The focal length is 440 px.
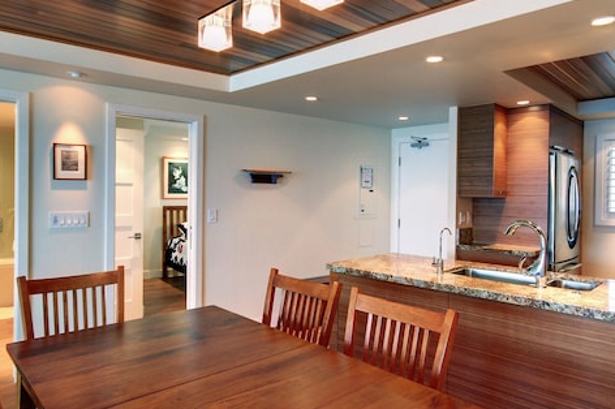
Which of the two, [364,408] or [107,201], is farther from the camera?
[107,201]

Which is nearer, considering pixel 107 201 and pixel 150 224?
pixel 107 201

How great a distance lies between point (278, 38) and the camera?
9.08 feet

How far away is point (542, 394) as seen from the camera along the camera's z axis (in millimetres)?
2010

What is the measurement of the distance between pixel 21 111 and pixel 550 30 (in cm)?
328

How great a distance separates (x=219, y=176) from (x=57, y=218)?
54.9 inches

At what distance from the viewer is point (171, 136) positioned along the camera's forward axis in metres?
6.61

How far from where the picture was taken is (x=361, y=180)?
5.38 metres

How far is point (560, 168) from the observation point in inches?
162

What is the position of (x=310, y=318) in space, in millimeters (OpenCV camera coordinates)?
(13, 512, 2020)

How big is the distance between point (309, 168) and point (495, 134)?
6.21ft

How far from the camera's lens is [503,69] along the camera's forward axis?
2801 millimetres

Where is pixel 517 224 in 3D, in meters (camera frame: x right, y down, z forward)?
(1.15, 0.11, 2.44)

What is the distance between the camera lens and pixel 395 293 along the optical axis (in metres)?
2.56

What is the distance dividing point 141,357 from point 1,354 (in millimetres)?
2735

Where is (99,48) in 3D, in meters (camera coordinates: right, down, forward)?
(-1.41, -1.06, 2.92)

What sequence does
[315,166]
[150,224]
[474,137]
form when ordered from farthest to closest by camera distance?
[150,224] > [315,166] > [474,137]

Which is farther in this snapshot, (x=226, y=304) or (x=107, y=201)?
(x=226, y=304)

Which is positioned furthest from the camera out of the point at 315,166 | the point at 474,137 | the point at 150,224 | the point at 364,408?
the point at 150,224

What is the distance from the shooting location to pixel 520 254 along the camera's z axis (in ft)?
12.7

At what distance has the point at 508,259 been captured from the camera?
3.98 meters

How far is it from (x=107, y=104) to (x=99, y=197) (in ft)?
2.37

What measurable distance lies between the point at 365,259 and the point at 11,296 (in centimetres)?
427
